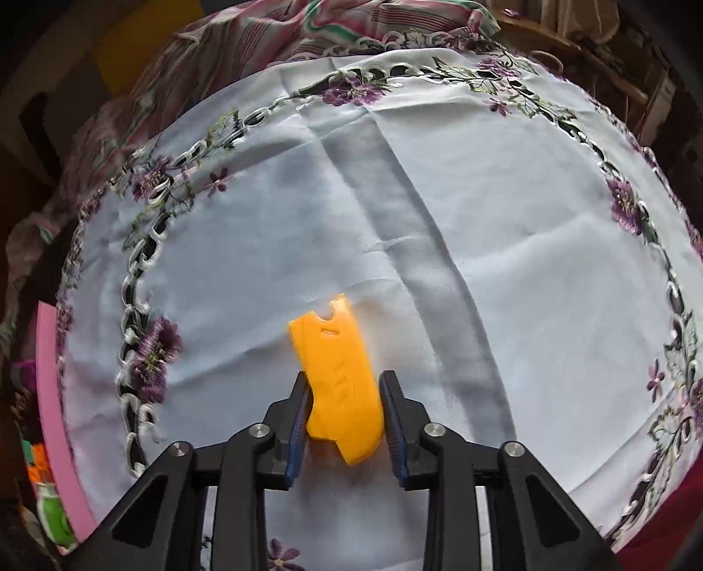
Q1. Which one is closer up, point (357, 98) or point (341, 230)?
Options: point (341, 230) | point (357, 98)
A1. point (341, 230)

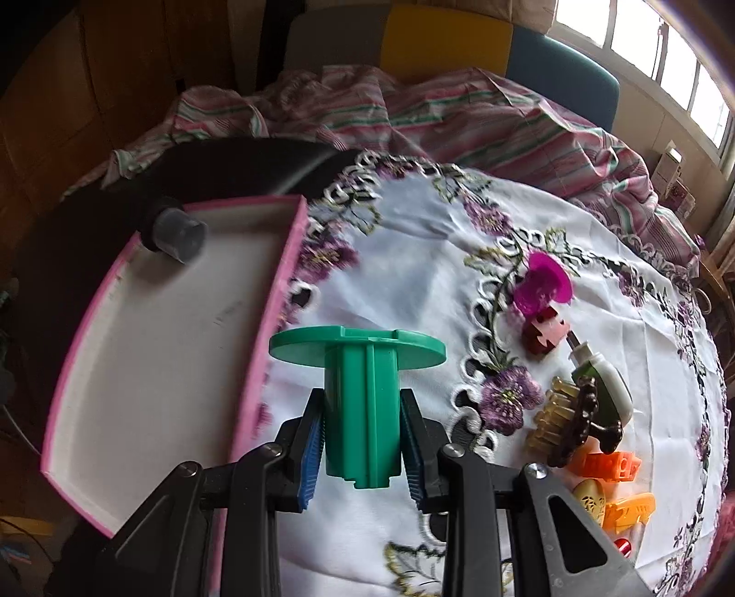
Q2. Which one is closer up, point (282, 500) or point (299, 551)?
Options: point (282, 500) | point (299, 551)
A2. point (282, 500)

